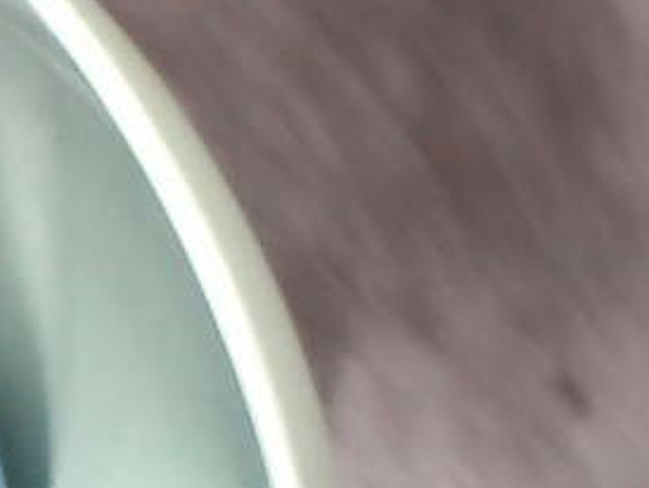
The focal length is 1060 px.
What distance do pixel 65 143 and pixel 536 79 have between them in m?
0.066

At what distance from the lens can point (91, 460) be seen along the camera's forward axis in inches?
5.29

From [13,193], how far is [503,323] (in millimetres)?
71

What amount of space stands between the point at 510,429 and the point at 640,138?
0.149ft

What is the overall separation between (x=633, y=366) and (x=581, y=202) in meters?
0.024

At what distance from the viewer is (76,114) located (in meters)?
0.131

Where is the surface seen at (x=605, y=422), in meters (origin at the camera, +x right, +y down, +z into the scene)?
(0.040, 0.025, 0.150)

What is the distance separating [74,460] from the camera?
0.445 feet

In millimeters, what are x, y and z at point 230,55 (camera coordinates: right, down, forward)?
(-15, -30, 177)

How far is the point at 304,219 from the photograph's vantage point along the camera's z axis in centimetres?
17.2

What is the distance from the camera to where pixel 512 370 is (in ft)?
0.513

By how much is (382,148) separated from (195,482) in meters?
0.062

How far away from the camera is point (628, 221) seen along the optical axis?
0.486 feet

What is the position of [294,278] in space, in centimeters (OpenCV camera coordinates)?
(-0.5, 0.6, 17.3)

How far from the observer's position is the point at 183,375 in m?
0.128

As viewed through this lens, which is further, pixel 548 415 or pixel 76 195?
pixel 548 415

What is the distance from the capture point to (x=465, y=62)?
15.8cm

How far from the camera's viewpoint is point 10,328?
0.138m

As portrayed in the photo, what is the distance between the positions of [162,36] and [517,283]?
0.073m

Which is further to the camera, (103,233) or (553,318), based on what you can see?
(553,318)

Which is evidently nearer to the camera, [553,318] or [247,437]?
[247,437]
